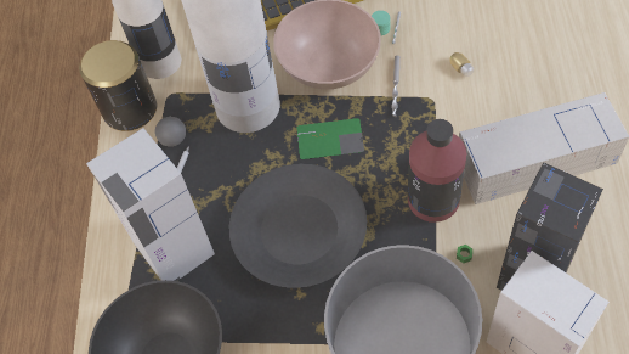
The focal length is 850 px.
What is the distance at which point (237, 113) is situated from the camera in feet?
3.678

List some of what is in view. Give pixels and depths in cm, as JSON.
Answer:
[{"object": "can", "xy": [118, 85], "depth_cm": 108.6}, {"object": "ball", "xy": [170, 131], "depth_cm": 112.7}, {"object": "box", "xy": [544, 319], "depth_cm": 83.9}]

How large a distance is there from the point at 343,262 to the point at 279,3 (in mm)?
426

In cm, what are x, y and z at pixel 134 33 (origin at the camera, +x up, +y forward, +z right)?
(18.8, 113.2, -23.5)

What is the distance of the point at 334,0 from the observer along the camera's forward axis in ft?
3.923

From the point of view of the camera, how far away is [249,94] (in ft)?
3.568

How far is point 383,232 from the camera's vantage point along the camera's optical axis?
107.0cm

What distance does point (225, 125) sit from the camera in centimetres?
116.6

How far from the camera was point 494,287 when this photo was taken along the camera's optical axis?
1.022 metres

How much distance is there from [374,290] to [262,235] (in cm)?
15.8

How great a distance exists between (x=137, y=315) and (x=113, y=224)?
142 mm

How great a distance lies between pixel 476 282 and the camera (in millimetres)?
1027

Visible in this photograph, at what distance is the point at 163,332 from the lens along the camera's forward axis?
3.362 feet

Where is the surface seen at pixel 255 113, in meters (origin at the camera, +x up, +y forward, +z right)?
(0.083, 1.127, -0.077)
